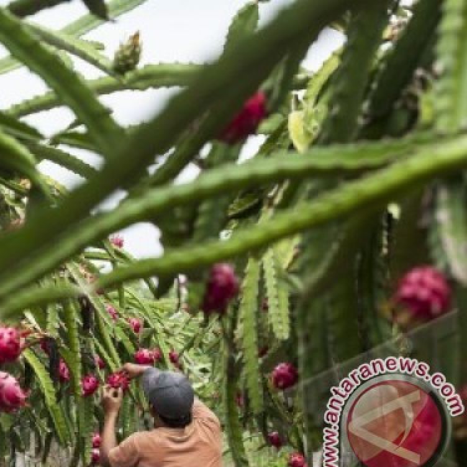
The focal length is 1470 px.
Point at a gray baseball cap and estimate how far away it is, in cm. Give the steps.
Position in the image: (168, 392)
Opposite edges: (144, 371), (189, 413)
Size in the image = sqrt((189 - 144)^2 + (413 - 371)^2) = 62 px
Physical size: about 19.7 cm
Depth = focal length * physical size / size in the image = 1470 * 19.7 / 62 = 467.1 cm
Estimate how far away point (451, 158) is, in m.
1.64
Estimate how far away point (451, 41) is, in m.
1.75
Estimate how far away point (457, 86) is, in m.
1.73
